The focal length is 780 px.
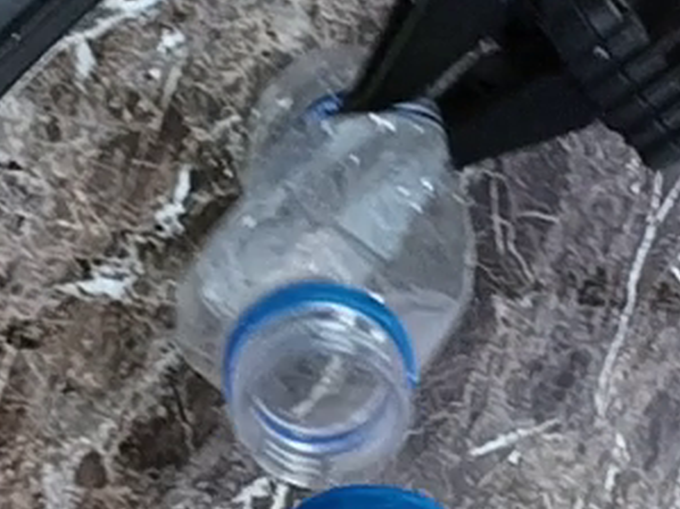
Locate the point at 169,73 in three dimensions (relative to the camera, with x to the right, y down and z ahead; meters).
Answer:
(-0.073, -0.076, 0.322)

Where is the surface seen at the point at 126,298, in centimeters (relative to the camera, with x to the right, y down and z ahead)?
(-8.8, 1.9, 31.6)

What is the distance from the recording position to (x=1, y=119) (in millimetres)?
279

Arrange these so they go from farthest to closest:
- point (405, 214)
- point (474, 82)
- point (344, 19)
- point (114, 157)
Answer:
point (344, 19)
point (114, 157)
point (474, 82)
point (405, 214)

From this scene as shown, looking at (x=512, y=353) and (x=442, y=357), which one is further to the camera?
(x=512, y=353)

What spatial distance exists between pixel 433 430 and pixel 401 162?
0.927 feet

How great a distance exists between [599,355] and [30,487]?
1.266 ft

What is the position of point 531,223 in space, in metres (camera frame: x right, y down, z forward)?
(0.118, -0.018, 0.473)

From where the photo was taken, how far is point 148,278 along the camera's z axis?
1.056 feet

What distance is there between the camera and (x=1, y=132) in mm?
279

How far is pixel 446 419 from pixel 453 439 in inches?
0.57

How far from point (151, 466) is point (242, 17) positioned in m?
0.205

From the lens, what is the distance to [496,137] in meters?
0.199

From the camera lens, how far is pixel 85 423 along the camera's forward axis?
0.306 metres

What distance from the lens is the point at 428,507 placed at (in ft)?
0.315

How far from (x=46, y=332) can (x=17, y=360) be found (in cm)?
1.6

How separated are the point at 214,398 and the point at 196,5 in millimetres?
175

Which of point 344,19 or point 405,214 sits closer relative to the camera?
point 405,214

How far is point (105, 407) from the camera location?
0.312 m

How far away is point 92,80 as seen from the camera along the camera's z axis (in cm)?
30.1

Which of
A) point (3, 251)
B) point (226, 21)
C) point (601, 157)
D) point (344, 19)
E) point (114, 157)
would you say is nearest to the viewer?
point (3, 251)

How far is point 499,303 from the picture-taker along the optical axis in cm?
45.6

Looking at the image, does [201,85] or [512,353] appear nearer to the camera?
[201,85]
